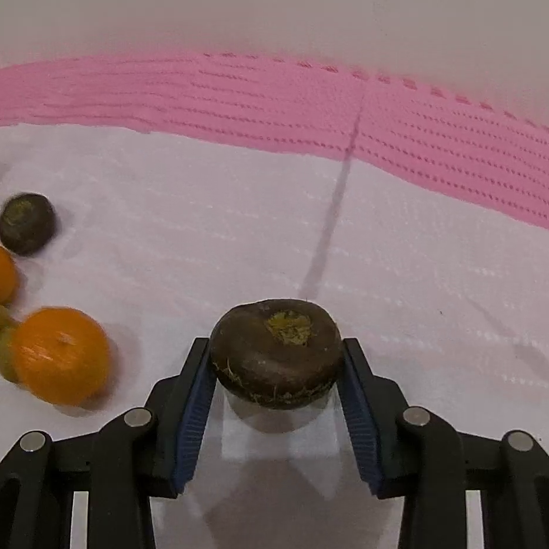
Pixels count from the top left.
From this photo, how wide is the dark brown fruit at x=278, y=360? 4.1 cm.
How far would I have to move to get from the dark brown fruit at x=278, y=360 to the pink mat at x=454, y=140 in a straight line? 23.8 cm.
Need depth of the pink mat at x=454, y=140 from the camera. 24.9 cm.
